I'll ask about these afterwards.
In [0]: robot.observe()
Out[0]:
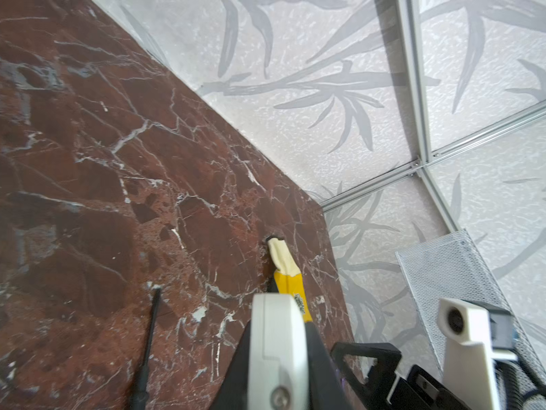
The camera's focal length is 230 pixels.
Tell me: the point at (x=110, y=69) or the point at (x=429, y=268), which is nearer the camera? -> the point at (x=110, y=69)
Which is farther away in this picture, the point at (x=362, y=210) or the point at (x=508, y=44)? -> the point at (x=362, y=210)
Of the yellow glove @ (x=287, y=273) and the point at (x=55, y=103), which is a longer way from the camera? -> the yellow glove @ (x=287, y=273)
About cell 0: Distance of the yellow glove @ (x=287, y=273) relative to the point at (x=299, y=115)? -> 36.3 centimeters
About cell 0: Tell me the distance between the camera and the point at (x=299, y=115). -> 57.5 centimeters
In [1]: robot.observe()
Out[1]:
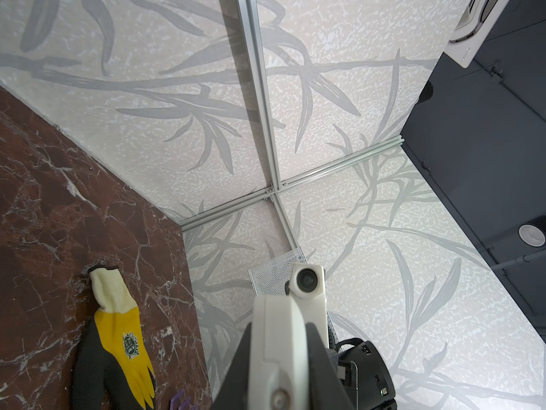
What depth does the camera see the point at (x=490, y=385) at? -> 60.5 centimeters
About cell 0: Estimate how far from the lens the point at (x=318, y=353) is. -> 7.4 centimeters
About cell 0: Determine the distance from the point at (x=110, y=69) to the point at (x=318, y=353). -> 38.9 centimeters
